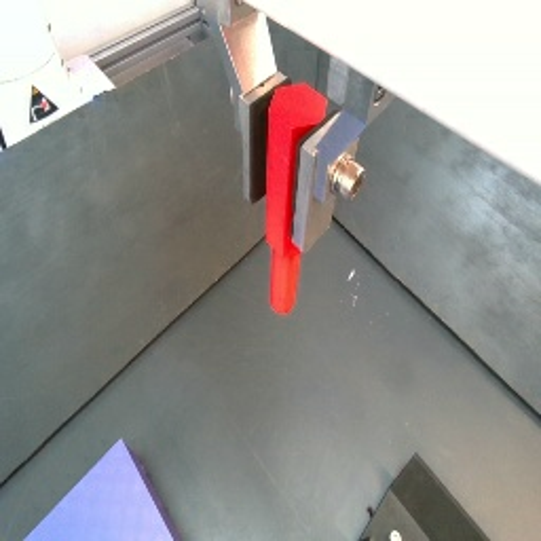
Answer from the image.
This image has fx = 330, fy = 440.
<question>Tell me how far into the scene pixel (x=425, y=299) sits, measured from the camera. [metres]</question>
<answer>Pixel (x=425, y=299) sits about 0.433 m away.</answer>
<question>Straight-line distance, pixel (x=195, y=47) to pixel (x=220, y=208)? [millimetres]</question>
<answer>They're about 150 mm apart.</answer>
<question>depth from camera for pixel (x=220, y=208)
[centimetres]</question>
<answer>I'd say 43.6 cm.</answer>
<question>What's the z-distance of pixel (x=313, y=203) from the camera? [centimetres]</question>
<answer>Pixel (x=313, y=203) sits about 13.2 cm away.</answer>
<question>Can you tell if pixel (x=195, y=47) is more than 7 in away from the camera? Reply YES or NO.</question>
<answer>YES</answer>
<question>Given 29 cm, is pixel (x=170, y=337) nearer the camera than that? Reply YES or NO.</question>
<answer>NO</answer>
